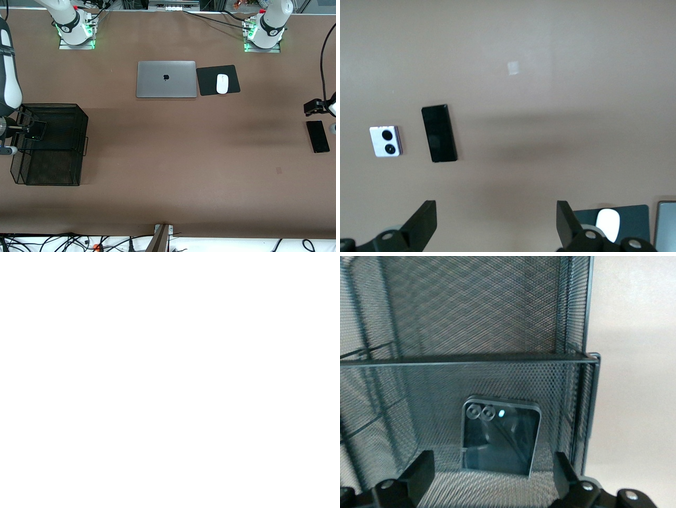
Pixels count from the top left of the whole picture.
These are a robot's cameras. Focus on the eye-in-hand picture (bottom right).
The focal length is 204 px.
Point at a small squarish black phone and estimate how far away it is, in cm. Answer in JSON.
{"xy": [500, 437], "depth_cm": 19.3}
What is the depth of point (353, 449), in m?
0.218
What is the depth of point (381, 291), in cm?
26.9
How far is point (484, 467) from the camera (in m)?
0.206
